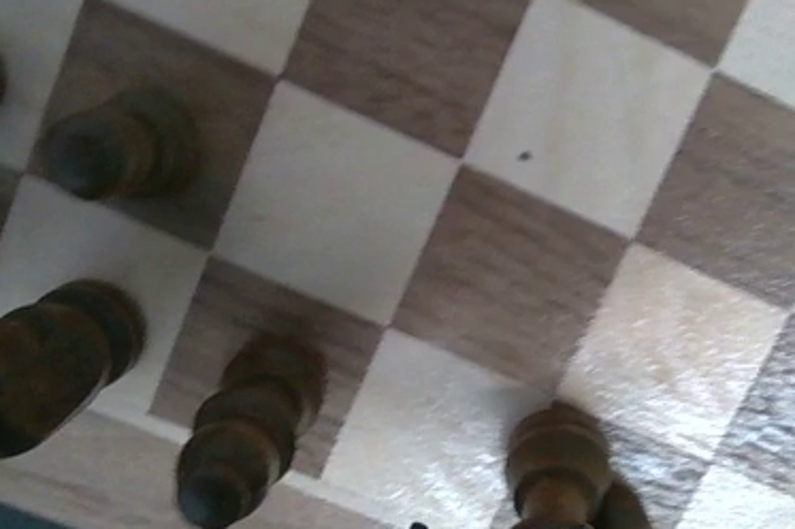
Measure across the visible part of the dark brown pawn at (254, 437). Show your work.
Actual size ≈ 1.4 cm
Endpoints: (201, 410), (292, 457)
Size in pixels = √((292 - 201)² + (457 - 410)²) = 102 px
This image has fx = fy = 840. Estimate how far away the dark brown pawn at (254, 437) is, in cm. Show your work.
Depth = focal length × actual size / size in pixels = 840 × 1.4 / 102 = 11.5 cm
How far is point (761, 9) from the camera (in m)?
0.130
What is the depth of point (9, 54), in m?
0.125
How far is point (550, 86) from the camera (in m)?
0.130
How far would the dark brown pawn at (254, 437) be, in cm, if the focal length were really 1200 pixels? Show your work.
Depth = focal length × actual size / size in pixels = 1200 × 1.4 / 102 = 16.5 cm
